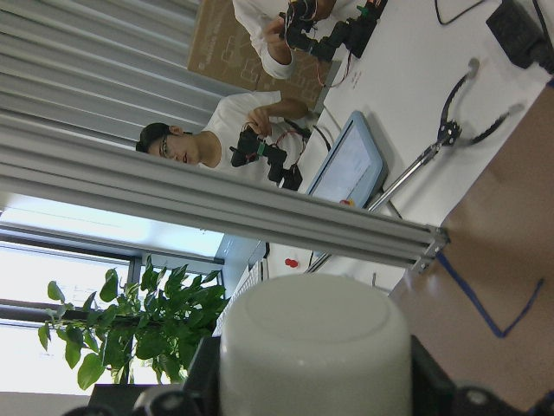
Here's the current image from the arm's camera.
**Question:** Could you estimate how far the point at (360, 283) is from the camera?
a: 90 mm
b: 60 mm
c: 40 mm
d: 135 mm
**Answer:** d

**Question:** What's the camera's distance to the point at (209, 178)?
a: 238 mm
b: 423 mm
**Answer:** b

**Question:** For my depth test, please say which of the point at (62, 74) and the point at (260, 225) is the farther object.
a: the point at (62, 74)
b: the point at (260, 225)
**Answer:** a

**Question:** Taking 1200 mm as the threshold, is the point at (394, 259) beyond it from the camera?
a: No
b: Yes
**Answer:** a

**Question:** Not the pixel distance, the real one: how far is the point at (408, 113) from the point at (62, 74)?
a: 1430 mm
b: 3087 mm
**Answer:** b

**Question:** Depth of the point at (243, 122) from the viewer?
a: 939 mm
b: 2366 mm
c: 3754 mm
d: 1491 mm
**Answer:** d

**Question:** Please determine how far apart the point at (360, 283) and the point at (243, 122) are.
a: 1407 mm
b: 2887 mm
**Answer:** a

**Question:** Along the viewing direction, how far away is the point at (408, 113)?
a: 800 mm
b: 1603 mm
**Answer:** a

